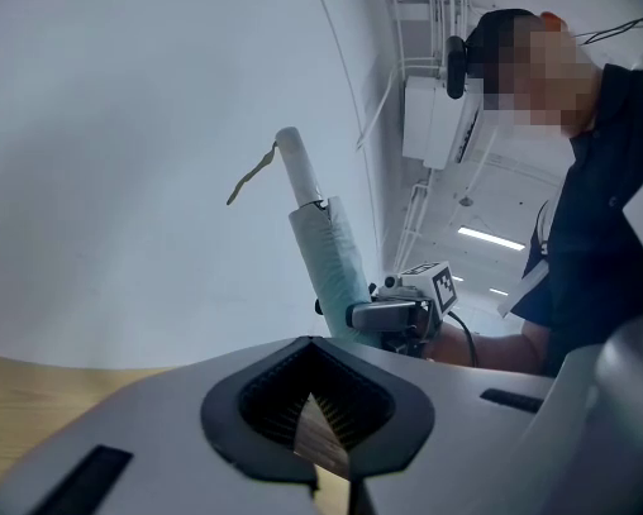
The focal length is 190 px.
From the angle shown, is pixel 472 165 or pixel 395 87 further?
pixel 472 165

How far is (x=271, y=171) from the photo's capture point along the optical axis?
55.6cm

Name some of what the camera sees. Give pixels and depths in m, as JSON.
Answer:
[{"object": "umbrella", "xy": [332, 260], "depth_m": 0.207}]

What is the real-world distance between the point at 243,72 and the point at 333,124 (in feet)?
1.816

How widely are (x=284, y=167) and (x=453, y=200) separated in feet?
12.590

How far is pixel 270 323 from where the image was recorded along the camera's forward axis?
836mm

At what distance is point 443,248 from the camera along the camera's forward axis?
531.5 cm

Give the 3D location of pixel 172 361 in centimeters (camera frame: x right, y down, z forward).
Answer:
(-40.8, 30.2, 41.7)

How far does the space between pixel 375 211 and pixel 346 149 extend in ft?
4.227

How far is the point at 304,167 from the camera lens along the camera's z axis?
20.2cm

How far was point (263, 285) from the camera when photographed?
71.3cm

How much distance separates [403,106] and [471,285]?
254.73 inches

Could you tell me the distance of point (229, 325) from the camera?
1.970 feet

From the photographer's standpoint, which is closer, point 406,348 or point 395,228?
point 406,348

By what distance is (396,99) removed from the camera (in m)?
1.593

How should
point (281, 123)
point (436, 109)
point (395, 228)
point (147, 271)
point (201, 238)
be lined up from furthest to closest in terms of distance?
1. point (395, 228)
2. point (436, 109)
3. point (281, 123)
4. point (201, 238)
5. point (147, 271)

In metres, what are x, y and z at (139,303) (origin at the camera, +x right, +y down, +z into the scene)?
(-0.388, 0.108, 0.310)

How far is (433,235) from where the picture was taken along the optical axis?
477.8 centimetres
